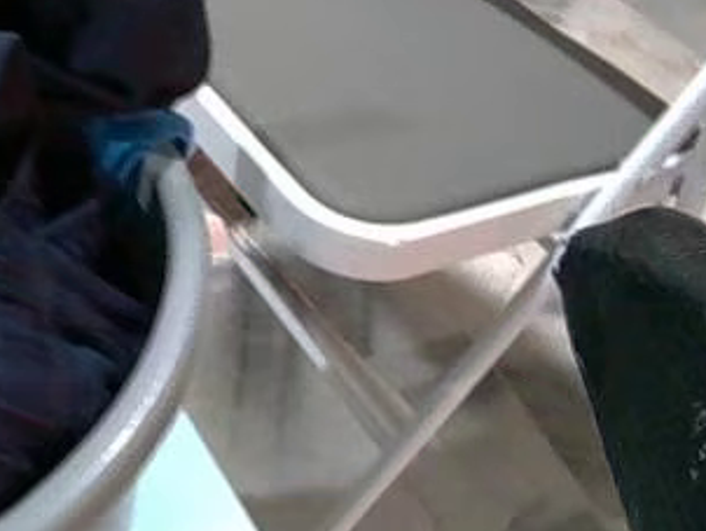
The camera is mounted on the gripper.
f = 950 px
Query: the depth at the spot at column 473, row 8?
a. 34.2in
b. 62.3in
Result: a
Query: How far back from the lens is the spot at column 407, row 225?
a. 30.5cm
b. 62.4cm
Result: b
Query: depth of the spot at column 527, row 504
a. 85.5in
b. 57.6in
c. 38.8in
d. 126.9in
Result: c
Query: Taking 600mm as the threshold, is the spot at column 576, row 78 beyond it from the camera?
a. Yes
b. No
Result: a
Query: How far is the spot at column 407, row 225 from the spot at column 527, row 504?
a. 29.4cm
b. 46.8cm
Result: b
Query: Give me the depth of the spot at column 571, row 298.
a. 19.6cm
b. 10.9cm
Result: b
